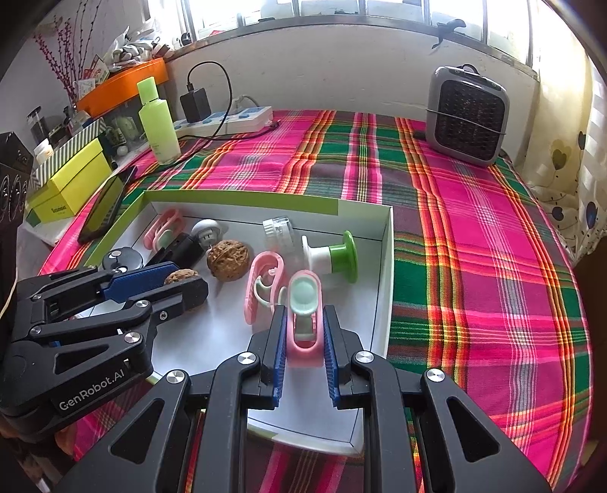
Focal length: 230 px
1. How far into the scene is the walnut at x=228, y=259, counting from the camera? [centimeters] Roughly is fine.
15 cm
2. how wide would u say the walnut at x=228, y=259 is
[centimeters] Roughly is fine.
3 cm
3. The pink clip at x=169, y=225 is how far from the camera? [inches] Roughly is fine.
7 in
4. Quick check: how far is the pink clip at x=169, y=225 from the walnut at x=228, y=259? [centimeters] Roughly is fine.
9 cm
